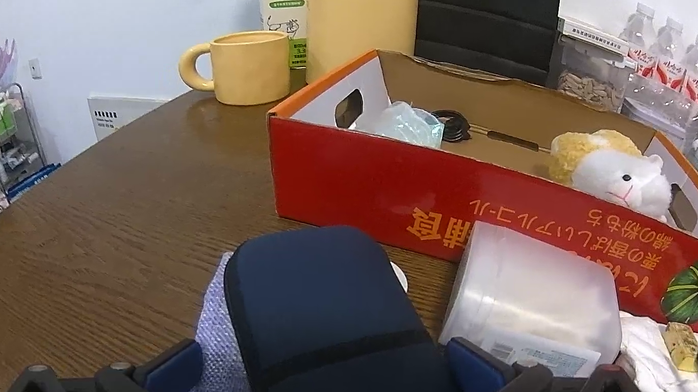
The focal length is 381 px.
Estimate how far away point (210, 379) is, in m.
0.13
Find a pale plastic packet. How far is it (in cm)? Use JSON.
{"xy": [410, 123], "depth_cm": 24.0}
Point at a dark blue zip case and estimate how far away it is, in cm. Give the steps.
Pixel: (326, 316)
Edge pixels: (244, 366), (419, 316)
Size in pixels = √((419 − 244)² + (366 − 316)²) = 182 px
Actual size ≈ 6.5 cm
Distance from the camera = focal length × actual size / size in pixels = 381 × 6.5 / 182 = 13.6 cm
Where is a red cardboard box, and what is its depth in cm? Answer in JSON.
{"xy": [377, 178], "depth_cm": 19.7}
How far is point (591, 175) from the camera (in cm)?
21.1
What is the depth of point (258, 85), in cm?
40.1
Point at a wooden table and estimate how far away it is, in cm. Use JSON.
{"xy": [97, 225], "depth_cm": 24.4}
